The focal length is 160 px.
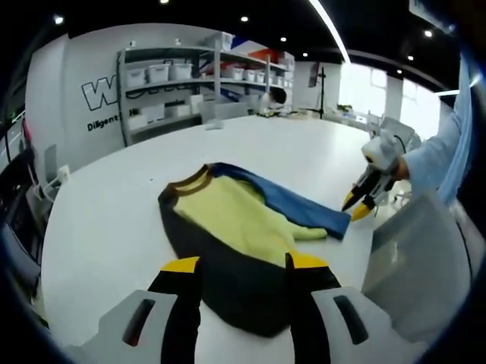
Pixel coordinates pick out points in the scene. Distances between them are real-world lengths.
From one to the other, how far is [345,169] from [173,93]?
2.864 m

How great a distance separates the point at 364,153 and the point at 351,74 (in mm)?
5820

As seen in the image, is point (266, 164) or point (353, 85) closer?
point (266, 164)

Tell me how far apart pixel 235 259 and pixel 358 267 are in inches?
8.44

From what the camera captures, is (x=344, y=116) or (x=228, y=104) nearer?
(x=228, y=104)

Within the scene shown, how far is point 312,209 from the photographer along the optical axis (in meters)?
0.335

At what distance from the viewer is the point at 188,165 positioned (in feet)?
1.756

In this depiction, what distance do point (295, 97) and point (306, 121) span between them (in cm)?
452.0

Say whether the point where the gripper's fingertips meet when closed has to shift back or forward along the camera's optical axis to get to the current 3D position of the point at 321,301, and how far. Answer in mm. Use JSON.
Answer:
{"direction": "back", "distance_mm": 75}

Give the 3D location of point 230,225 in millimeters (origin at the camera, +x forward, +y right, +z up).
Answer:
(293, -29, -82)

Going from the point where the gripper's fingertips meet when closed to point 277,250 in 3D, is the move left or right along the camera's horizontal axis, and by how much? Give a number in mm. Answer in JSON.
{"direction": "right", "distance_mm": 48}

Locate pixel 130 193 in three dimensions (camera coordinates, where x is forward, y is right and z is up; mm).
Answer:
(386, -340, -34)

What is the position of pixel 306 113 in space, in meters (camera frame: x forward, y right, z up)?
(1.675, 0.709, 0.789)

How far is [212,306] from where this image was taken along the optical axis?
15.7cm

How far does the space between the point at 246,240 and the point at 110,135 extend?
2.646m

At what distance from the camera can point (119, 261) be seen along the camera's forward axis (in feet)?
0.653

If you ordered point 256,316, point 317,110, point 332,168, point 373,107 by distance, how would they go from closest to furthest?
point 256,316 → point 332,168 → point 317,110 → point 373,107

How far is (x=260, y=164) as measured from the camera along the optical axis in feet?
1.766

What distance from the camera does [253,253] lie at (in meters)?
0.233

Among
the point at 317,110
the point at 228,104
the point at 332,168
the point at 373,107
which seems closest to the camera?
the point at 332,168

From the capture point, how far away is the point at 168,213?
295 millimetres

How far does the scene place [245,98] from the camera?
3.305 m

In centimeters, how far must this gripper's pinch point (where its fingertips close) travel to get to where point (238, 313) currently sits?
11.1

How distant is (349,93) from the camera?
391.9 centimetres

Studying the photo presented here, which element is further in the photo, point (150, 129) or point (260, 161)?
point (150, 129)

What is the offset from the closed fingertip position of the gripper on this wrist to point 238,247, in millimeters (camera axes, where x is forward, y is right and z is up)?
(125, -9, -58)

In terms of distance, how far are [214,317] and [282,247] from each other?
0.141 meters
